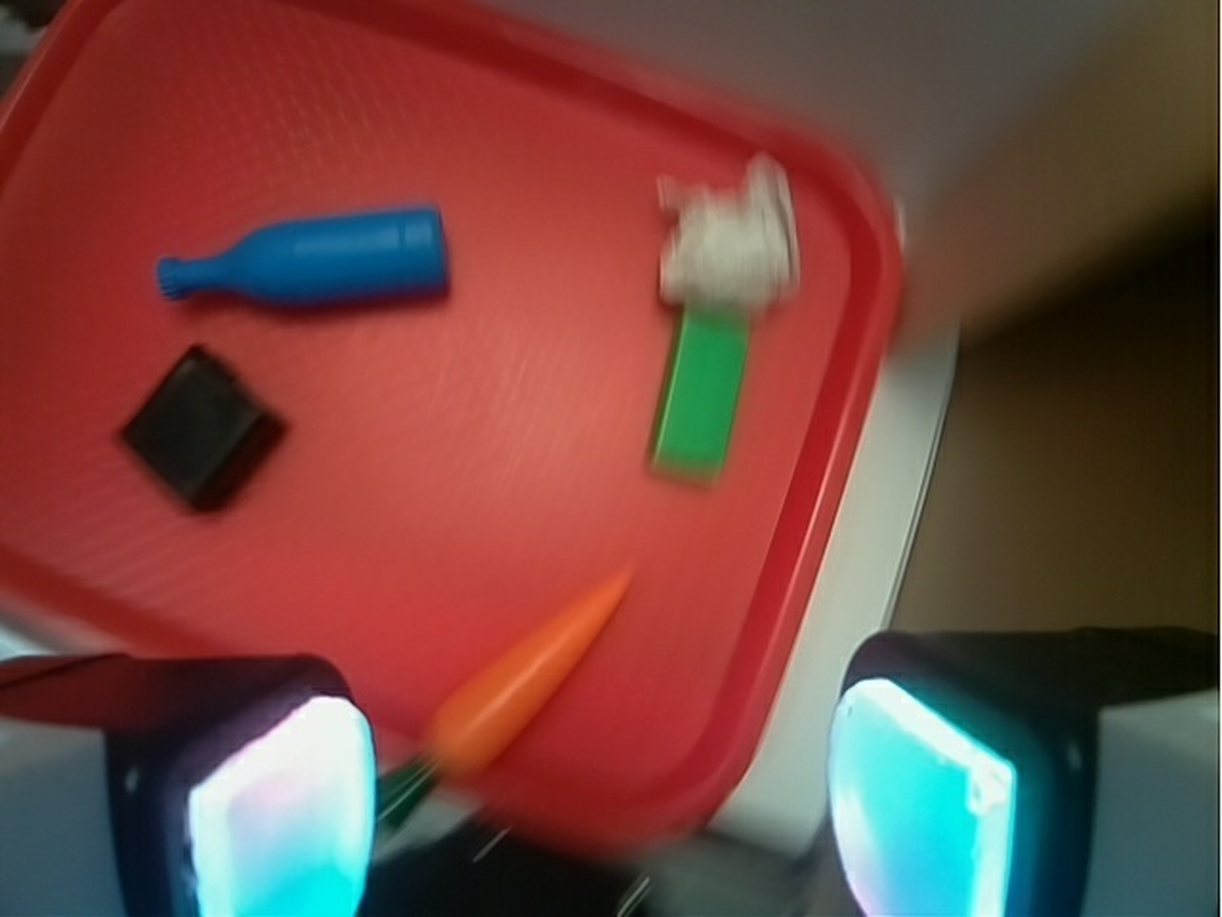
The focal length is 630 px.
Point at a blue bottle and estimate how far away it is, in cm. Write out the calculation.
Location: (363, 256)
Edge pixels: (157, 278), (446, 248)
Size in pixels = √((446 − 157)² + (278 − 248)²) = 291 px
Real size ≈ 11.5 cm
Distance from the camera = focal length × real size / size in pixels = 630 × 11.5 / 291 = 24.9 cm
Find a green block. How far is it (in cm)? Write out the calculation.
Location: (711, 342)
Edge pixels: (684, 474), (716, 315)
Size in pixels = √((716 − 684)² + (474 − 315)²) = 162 px
Real size ≈ 6.9 cm
Distance from the camera = focal length × real size / size in pixels = 630 × 6.9 / 162 = 26.8 cm
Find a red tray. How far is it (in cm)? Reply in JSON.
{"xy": [455, 482], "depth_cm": 26.5}
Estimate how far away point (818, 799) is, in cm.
26.6
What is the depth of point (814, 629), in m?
0.273
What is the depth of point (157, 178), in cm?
26.6
